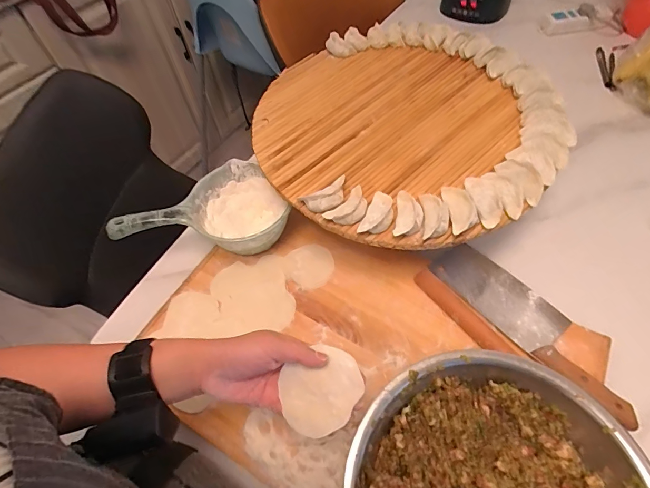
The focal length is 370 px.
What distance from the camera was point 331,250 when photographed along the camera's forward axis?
23.80 inches

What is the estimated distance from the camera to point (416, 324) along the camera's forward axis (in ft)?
1.738

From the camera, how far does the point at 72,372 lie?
1.077 feet

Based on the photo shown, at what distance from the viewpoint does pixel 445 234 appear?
463mm

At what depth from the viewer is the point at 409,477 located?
39.5cm

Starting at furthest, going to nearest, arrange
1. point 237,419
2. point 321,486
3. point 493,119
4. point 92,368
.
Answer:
point 493,119, point 237,419, point 321,486, point 92,368

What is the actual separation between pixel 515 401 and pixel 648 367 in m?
0.228

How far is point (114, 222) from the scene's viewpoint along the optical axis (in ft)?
1.764

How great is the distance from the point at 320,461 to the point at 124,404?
0.244 m

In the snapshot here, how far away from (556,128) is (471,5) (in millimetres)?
603

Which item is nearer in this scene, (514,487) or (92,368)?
(92,368)

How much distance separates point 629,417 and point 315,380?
0.373m

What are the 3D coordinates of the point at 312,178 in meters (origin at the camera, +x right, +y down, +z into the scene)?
(-0.018, -0.093, 0.532)

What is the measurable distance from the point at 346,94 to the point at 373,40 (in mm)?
141

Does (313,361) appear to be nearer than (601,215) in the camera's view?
Yes

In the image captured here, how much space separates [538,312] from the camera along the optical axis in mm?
526

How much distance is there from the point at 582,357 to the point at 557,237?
20.2 centimetres

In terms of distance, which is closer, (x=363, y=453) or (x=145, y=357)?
(x=145, y=357)

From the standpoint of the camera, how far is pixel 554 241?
0.607 m

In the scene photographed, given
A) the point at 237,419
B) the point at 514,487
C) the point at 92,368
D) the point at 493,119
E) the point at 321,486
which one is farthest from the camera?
the point at 493,119

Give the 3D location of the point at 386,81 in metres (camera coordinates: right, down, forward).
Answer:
(0.103, -0.273, 0.631)

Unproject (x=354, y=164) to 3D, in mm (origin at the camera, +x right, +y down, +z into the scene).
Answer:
(43, -116, 544)

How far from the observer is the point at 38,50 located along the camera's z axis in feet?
3.609
